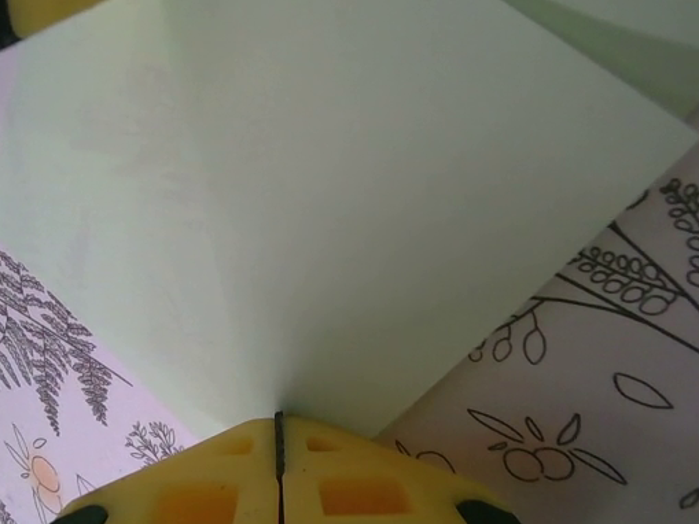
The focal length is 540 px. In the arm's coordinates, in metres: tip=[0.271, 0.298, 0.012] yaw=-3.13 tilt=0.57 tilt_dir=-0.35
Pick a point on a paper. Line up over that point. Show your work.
Paper: at (311, 159)
Spot straight below the gripper: (284, 437)
Offset right in the image ≈ 0.006 m
Offset up in the image ≈ 0.049 m
Image right, in the arm's axes = (cos(yaw), sin(yaw)) = (cos(-3.13), sin(-3.13)) = (-1.000, -0.012)
Image up, in the arm's axes = (-sin(yaw), cos(yaw)) = (0.012, -1.000)
Move = offset right × image right + offset up × image up = 0.006 × (-1.000, -0.012) + 0.049 × (0.012, -1.000) = (-0.005, -0.049) m
New position = tip + move = (0.271, 0.298) + (-0.005, -0.049) = (0.266, 0.249) m
Length of the move = √((-0.005)² + (-0.049)²) = 0.049 m
Lined up to begin with (within 0.02 m)? 0.049 ≥ 0.02, so no
